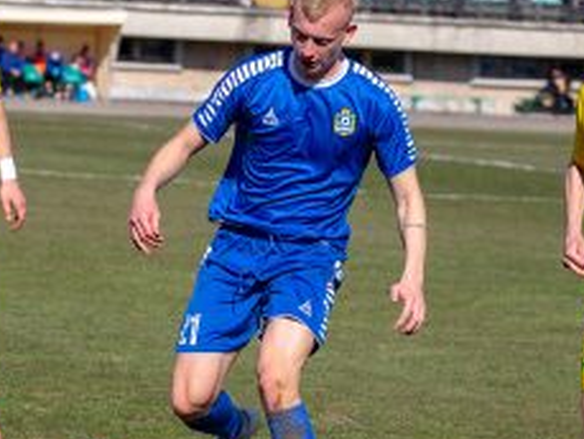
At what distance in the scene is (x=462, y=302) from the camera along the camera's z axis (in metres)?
17.1

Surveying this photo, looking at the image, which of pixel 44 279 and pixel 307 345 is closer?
pixel 307 345

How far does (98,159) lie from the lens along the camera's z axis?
31.9 metres

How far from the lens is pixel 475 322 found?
1588 cm

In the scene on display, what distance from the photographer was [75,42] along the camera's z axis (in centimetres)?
5719

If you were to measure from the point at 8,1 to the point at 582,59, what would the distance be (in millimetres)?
17495

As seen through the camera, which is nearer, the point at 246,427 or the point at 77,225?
the point at 246,427

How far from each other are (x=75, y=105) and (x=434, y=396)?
40969 mm

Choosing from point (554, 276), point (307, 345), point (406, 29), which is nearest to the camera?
point (307, 345)

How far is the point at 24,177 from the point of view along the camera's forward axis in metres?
27.4

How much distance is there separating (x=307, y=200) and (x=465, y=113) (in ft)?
170

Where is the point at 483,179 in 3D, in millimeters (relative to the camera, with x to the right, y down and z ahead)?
(2827, -583, 31375)

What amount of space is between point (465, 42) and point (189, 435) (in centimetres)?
4899

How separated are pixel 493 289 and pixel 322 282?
995 cm

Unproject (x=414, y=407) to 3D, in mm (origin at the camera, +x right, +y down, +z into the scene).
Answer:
(699, 1072, 12067)

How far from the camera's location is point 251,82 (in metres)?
8.15

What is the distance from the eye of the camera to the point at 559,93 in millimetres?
60241

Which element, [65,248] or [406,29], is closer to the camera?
[65,248]

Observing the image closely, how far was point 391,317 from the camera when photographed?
639 inches

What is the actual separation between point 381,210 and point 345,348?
39.4ft

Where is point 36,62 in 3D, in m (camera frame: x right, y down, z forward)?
(-6.75, -4.15, 55.63)

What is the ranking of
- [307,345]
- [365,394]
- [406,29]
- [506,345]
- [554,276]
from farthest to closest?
[406,29] → [554,276] → [506,345] → [365,394] → [307,345]

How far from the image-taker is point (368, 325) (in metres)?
15.6
